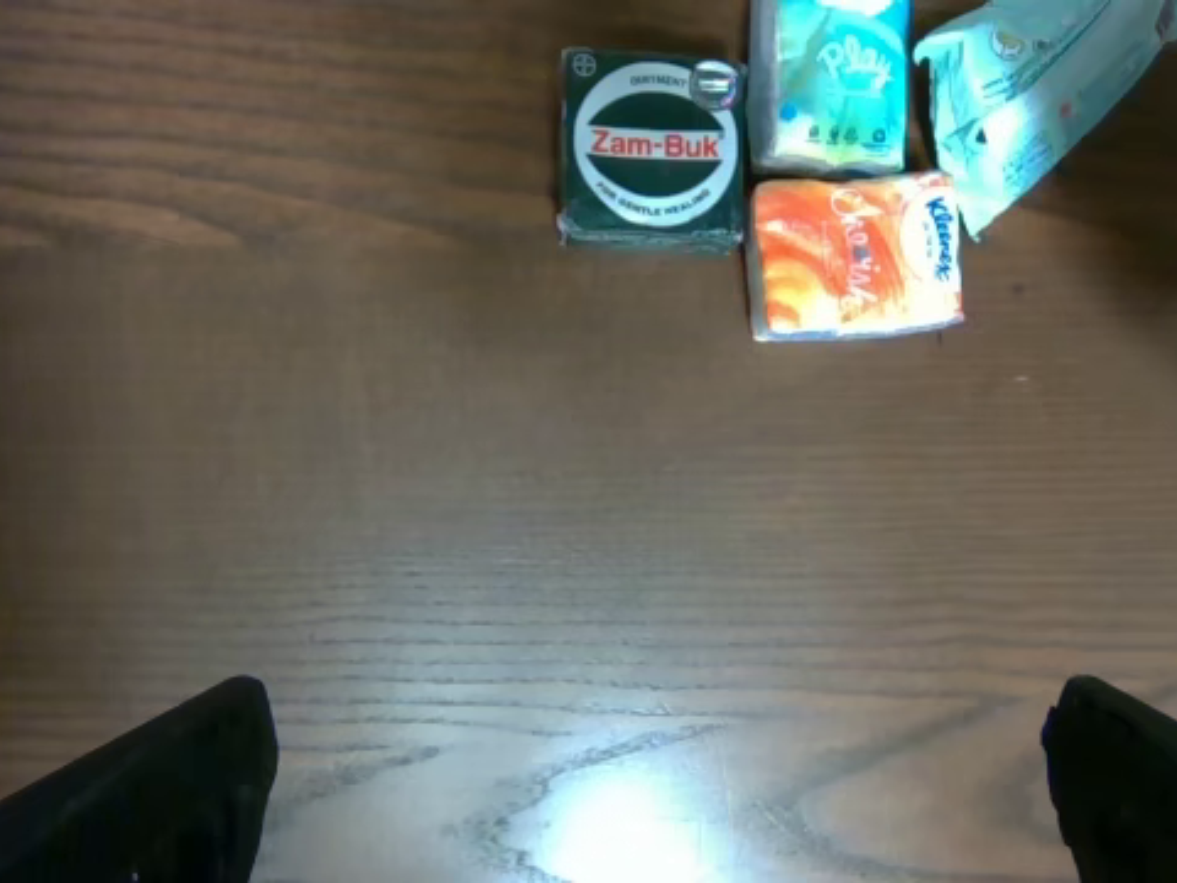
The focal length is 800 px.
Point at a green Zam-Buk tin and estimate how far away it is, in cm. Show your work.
Position in the image: (653, 121)
Edges: (650, 247), (656, 56)
Size in pixels = √((656 - 650)² + (247 - 56)²) = 191 px
Physical size ≈ 6.5 cm
Depth = focal length × physical size / size in pixels = 800 × 6.5 / 191 = 27.2 cm
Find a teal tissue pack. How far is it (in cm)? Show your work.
Position in the image: (827, 72)
Edges: (751, 88), (908, 88)
Size in pixels = 908 - 751 = 157 px
Physical size ≈ 5.3 cm
Depth = focal length × physical size / size in pixels = 800 × 5.3 / 157 = 27.0 cm
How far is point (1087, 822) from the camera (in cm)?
8.3
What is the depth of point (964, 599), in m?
0.314
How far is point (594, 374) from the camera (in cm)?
29.3
